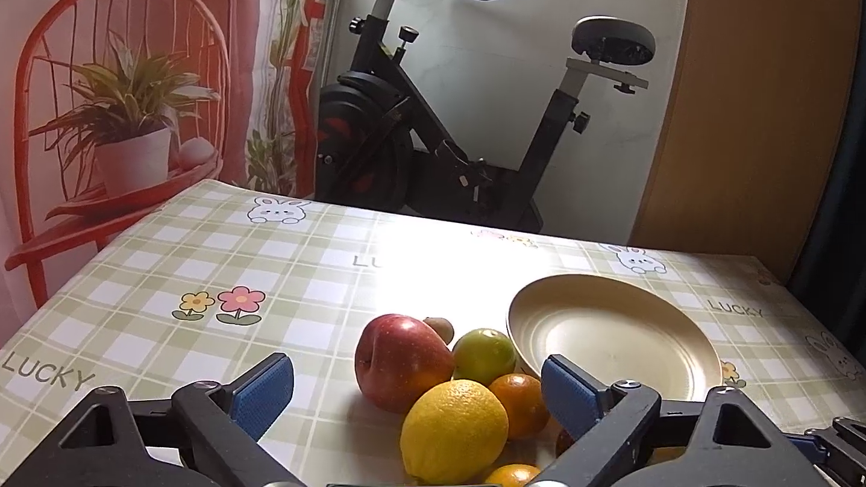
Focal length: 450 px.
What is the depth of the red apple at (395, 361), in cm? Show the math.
Actual size ≈ 5.7 cm
Opposite edges: (360, 388), (435, 331)
Size in pixels = √((435 - 360)² + (388 - 331)²) = 94 px
Depth = focal length × actual size / size in pixels = 450 × 5.7 / 94 = 27.3 cm
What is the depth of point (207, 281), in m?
0.383
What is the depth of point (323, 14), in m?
1.093
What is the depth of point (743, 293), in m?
0.485
